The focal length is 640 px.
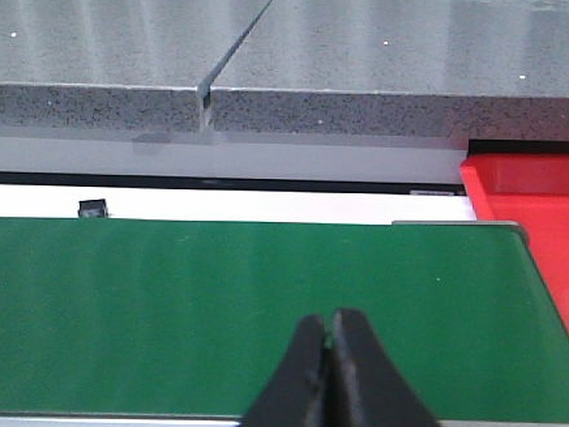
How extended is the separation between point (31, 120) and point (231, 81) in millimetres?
168

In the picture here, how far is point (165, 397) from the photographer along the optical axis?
0.860 ft

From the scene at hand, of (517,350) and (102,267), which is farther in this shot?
(102,267)

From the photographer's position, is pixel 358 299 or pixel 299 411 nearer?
pixel 299 411

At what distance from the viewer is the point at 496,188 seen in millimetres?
542

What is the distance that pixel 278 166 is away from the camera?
22.42 inches

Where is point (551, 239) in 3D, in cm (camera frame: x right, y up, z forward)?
(20.4, -2.0, 48.2)

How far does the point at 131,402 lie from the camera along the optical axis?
261mm

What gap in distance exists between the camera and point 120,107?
531mm

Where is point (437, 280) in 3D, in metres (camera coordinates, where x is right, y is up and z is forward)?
(0.078, -0.034, 0.326)

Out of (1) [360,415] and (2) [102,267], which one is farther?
(2) [102,267]

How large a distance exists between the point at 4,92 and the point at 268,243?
30.1 cm

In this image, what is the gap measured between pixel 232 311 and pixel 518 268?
0.493 feet

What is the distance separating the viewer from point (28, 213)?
0.54 m

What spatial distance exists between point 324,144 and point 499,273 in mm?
252

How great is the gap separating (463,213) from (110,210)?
0.29 metres

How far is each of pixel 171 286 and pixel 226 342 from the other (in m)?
0.05

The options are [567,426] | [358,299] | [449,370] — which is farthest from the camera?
[358,299]

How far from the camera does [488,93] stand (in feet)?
1.63

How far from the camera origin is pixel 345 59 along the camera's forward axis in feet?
1.94

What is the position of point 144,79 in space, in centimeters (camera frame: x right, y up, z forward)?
(-11.6, 11.2, 54.2)

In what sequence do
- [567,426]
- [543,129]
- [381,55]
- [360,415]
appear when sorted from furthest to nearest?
[381,55] → [543,129] → [567,426] → [360,415]

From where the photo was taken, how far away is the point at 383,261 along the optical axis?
0.34m
